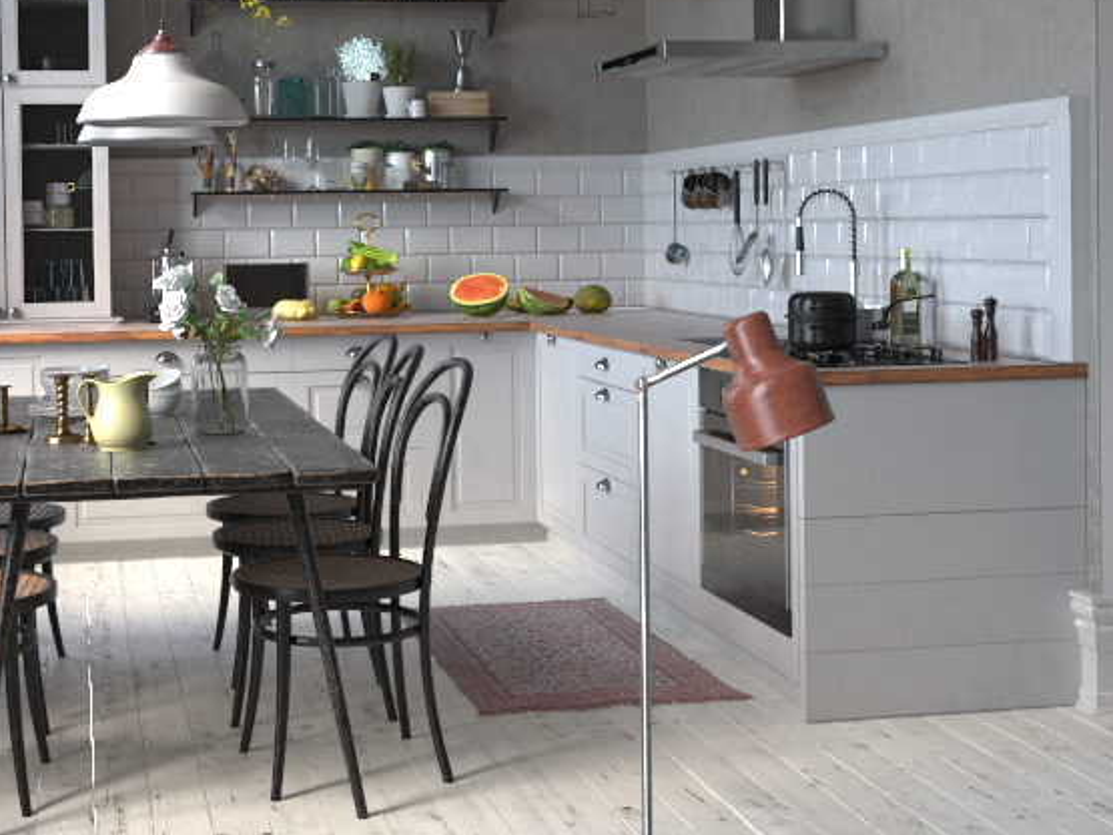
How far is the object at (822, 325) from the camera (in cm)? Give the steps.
Edges: (787, 321), (856, 321)
Real size ≈ 17.7 cm
Apparent size = 856 − 787 = 69 px
Focal length ≈ 1780 px
Depth = focal length × real size / apparent size = 1780 × 17.7 / 69 = 456.6 cm
